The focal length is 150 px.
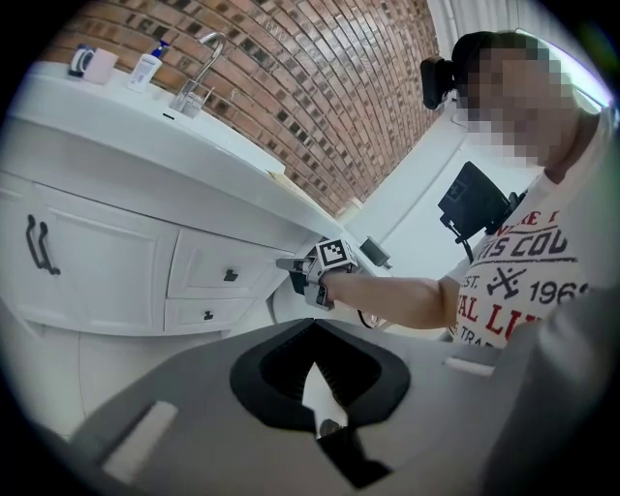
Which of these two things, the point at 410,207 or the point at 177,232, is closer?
the point at 177,232

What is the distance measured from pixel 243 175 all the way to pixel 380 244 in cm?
137.8

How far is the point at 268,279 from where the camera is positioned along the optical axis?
1.457 feet

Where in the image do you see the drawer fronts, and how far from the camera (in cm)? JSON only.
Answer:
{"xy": [228, 275], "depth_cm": 33.7}

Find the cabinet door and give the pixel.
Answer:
[86,271]

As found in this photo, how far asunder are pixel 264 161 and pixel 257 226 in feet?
1.500

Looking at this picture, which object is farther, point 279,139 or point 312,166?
point 312,166

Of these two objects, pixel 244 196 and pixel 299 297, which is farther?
pixel 299 297

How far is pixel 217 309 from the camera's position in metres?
0.404

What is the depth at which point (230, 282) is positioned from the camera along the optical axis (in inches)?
14.05

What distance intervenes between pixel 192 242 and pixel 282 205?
0.605ft

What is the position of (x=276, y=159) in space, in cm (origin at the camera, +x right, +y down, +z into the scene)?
(-18.6, -44.8, 67.5)

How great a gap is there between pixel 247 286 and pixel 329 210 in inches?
38.91

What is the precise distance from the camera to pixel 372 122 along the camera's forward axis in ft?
2.630

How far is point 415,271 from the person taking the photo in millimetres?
1139

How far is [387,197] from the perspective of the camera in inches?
52.92

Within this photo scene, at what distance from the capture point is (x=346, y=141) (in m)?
0.822

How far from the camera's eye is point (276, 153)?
0.657 metres

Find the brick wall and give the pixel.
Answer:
[320,87]

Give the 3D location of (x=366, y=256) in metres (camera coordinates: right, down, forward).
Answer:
(0.338, 0.063, 0.878)
